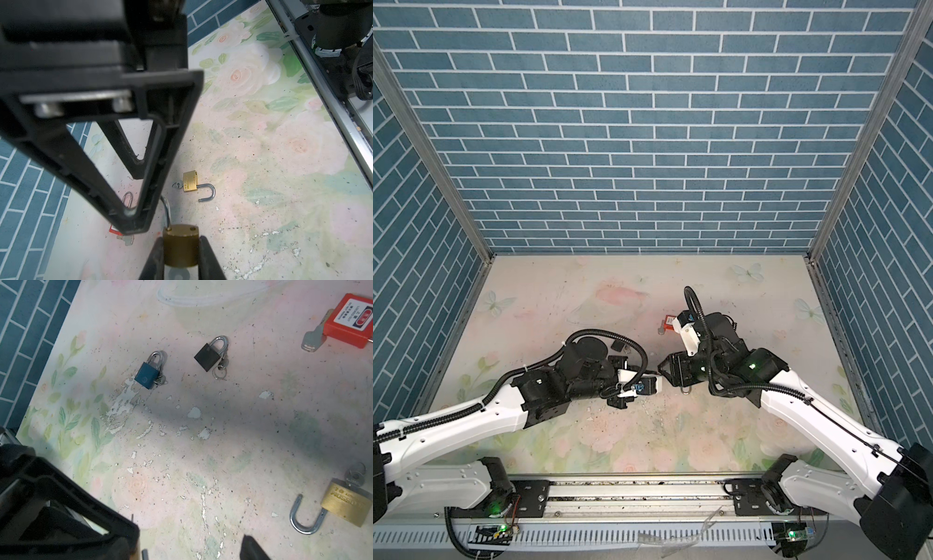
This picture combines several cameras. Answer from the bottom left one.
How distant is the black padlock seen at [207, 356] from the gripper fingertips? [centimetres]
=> 26.6 cm.
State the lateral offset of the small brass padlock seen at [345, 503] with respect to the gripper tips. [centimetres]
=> Right by 16.3 cm.
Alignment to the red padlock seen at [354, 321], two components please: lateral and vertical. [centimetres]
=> Right by 18.6 cm, up by 8.5 cm.
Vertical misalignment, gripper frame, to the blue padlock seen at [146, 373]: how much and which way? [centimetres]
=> Up by 0.6 cm.
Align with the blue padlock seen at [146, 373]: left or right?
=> Left.
